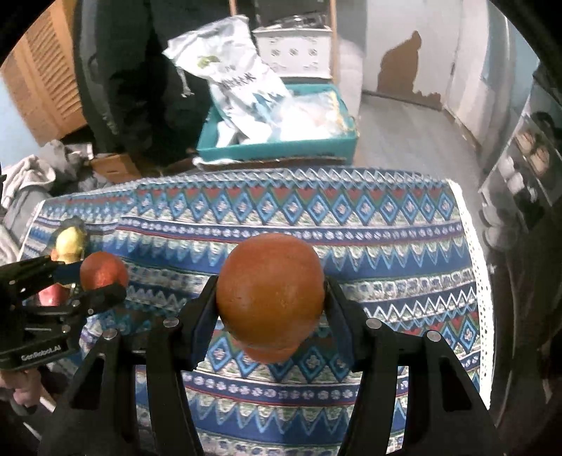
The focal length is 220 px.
### How far away from the viewer does the point at (373, 155) sit (centimeters)? Leave out the unit.
88.9

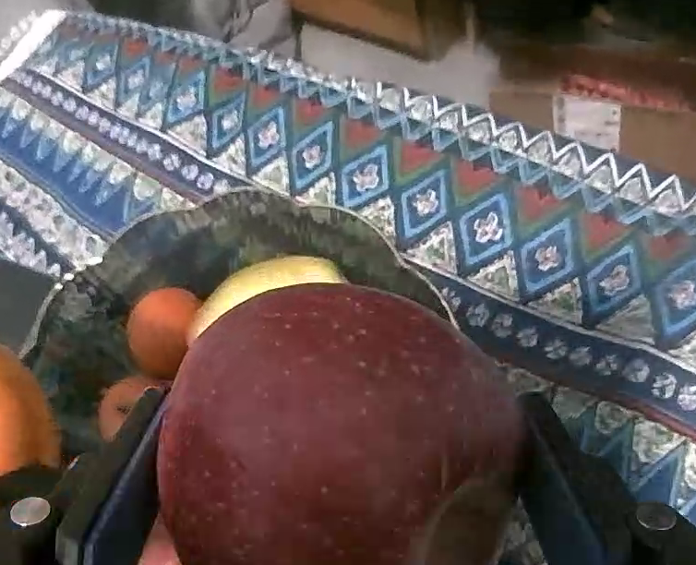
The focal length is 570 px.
### How far away from the viewer does the point at (146, 442) sit (centimeters)? Leave out the unit.
9.4

